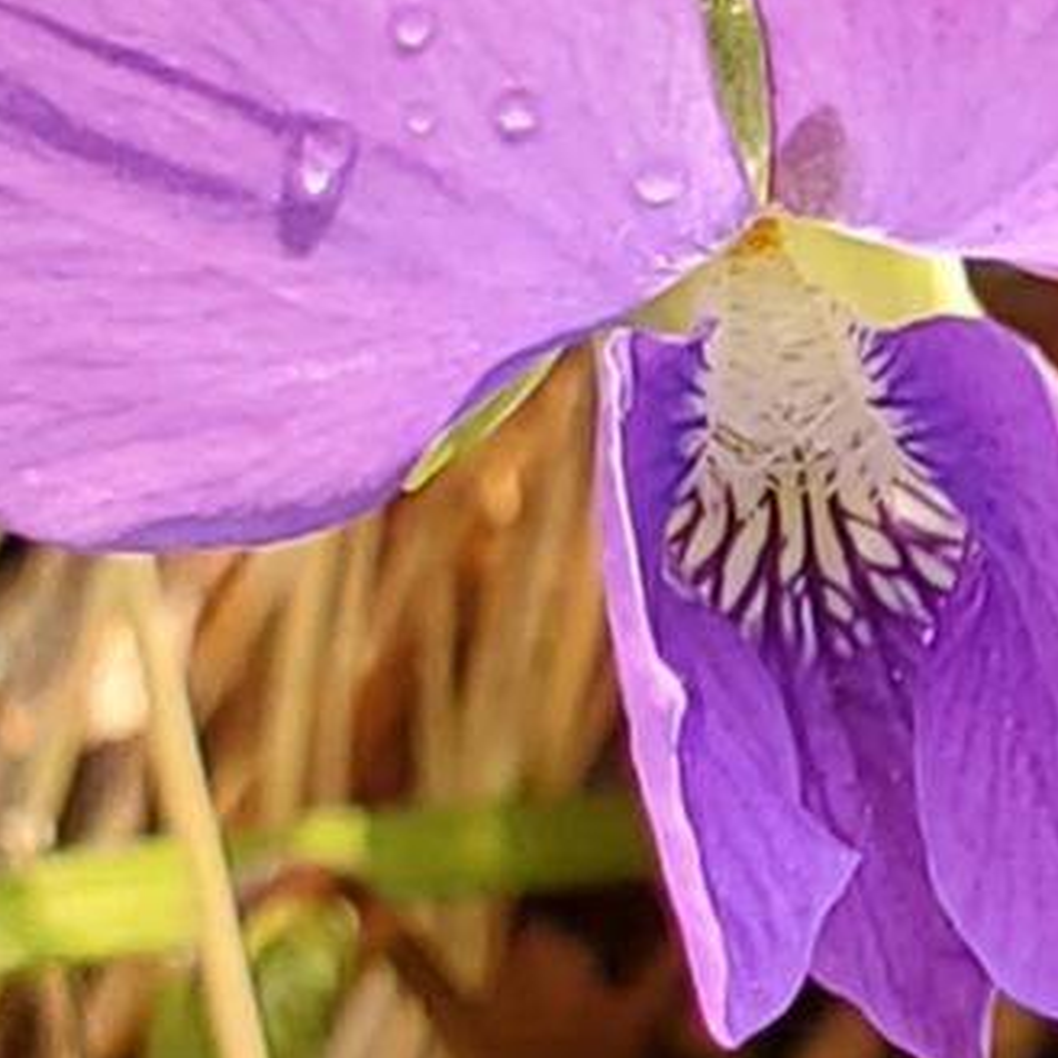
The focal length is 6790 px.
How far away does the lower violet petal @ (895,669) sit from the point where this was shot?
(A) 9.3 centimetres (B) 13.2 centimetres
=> A
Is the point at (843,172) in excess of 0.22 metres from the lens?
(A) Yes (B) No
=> B
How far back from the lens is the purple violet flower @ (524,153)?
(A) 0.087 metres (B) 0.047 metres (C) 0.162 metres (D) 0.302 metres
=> A
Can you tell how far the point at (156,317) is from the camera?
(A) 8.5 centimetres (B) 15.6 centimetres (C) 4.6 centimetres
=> A
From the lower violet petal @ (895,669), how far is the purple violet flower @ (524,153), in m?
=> 0.011 metres
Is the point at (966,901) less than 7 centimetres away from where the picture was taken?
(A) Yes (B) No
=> B
